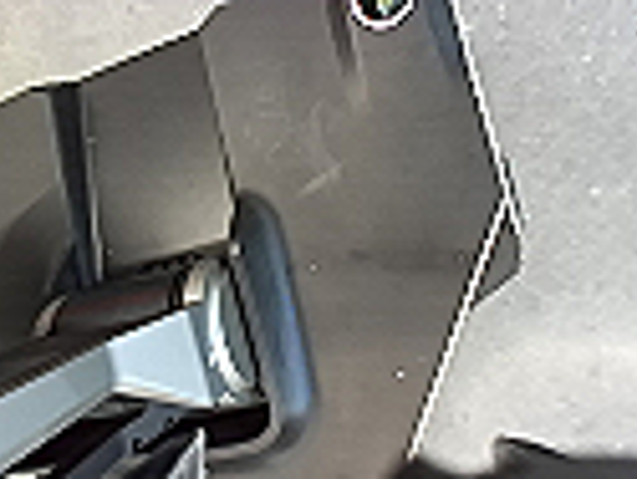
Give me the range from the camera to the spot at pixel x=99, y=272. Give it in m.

approx. 0.480 m

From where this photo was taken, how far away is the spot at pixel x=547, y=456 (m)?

approx. 0.099 m

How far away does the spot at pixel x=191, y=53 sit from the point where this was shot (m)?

approx. 0.479 m

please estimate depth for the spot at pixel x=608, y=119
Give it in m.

approx. 0.611 m

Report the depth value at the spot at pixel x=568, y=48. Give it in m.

approx. 0.613 m

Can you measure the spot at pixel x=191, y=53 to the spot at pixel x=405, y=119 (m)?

approx. 0.248 m

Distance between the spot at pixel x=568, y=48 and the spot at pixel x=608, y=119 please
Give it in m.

approx. 0.105 m

